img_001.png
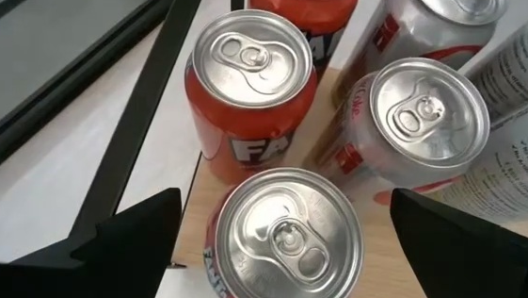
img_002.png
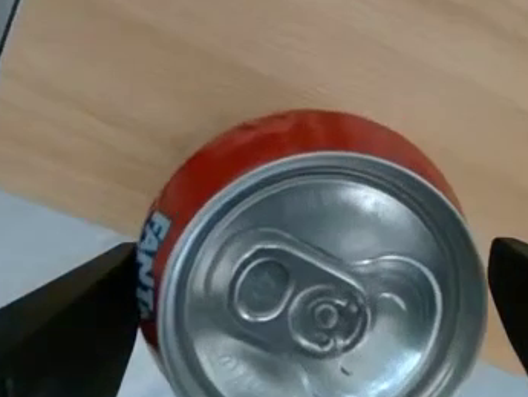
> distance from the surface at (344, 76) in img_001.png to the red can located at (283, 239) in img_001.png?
About 17.1 cm apart.
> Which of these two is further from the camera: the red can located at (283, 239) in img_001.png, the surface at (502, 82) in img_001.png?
I'd go with the surface at (502, 82) in img_001.png.
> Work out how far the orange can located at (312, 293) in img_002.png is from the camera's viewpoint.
Approximately 8.8 cm.
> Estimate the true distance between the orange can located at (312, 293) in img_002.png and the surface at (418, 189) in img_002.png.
2.6 cm or so.
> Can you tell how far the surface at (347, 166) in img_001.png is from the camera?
I'd estimate 15.5 cm.
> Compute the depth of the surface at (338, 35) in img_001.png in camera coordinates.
The depth is 18.2 cm.
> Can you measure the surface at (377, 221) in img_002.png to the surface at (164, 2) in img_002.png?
roughly 13.7 cm
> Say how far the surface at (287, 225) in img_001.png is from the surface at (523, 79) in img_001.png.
They're about 15.5 cm apart.
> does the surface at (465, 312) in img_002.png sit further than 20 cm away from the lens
no
